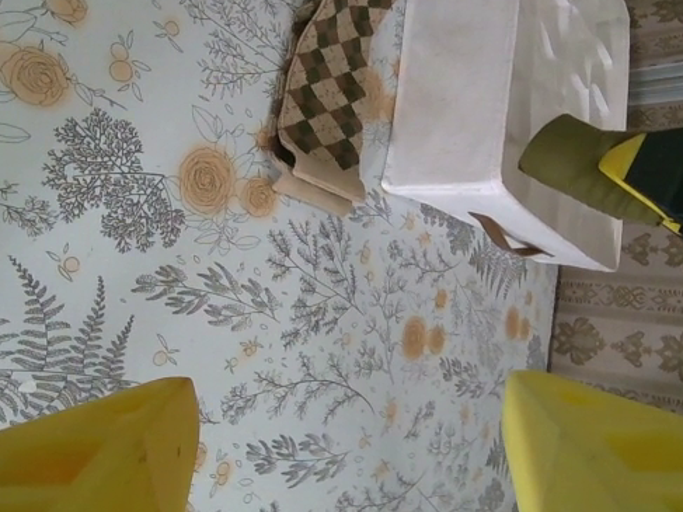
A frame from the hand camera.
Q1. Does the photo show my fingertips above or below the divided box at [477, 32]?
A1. The fingertips appear below the divided box at [477, 32] in the photo.

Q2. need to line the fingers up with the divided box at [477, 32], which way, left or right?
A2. right

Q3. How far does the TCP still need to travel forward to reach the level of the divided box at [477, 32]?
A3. Still 14.5 inches.

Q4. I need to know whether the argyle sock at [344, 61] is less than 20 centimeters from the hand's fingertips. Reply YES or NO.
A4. NO

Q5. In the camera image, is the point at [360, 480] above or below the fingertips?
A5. In the camera image, the point at [360, 480] is below the fingertips.

